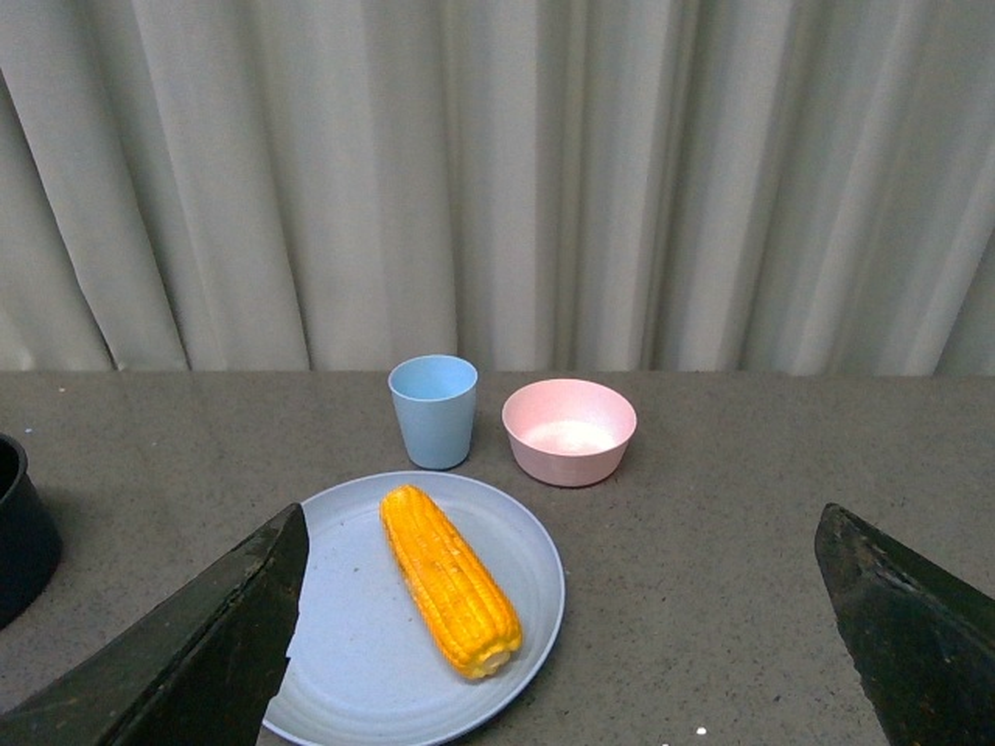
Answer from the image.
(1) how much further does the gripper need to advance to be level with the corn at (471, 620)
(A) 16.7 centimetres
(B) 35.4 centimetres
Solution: A
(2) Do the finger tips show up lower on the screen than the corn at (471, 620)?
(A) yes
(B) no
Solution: B
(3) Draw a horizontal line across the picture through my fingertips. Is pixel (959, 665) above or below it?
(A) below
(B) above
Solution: A
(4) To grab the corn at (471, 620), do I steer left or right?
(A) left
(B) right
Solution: A
